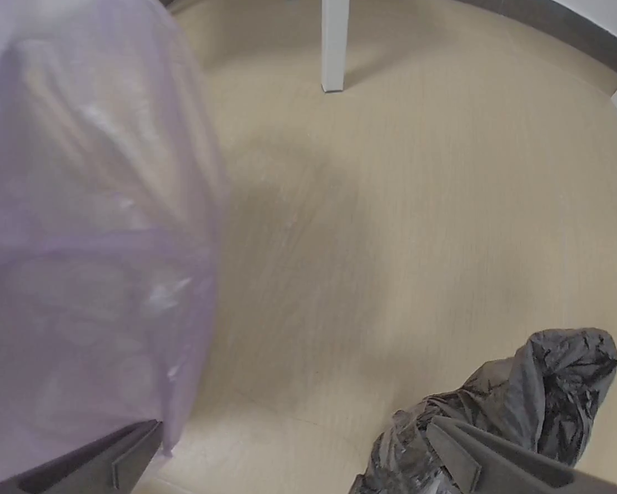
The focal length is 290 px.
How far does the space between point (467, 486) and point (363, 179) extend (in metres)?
0.291

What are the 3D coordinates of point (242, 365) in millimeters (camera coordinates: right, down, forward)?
(-58, 104, 235)

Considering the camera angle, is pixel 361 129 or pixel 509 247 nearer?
pixel 509 247

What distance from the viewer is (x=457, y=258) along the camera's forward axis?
273 mm

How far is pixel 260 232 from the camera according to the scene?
289mm

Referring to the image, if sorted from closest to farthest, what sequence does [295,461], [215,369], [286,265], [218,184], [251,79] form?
1. [295,461]
2. [215,369]
3. [286,265]
4. [218,184]
5. [251,79]

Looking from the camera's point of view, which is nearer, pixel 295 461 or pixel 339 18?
pixel 295 461

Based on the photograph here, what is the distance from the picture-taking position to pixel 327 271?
270mm

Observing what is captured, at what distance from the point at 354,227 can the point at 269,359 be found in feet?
0.495

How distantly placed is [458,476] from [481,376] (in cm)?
6.0

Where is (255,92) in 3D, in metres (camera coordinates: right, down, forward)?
(-0.072, -0.221, 0.384)

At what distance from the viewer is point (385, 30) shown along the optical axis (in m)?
0.461

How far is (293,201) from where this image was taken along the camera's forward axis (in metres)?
0.303

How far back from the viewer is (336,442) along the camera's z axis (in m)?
0.206

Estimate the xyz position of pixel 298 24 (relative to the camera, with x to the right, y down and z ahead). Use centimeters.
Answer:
(-1.4, -41.8, 47.2)

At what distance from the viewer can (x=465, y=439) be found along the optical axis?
2.67 inches

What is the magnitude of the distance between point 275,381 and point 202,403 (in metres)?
0.070

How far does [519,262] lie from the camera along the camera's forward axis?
27.1 centimetres

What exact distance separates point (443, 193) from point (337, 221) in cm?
12.8

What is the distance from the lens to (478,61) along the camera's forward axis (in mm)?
428

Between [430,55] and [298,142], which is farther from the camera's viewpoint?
[430,55]

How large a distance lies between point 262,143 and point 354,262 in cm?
18.4

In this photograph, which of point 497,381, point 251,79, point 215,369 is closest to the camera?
point 497,381
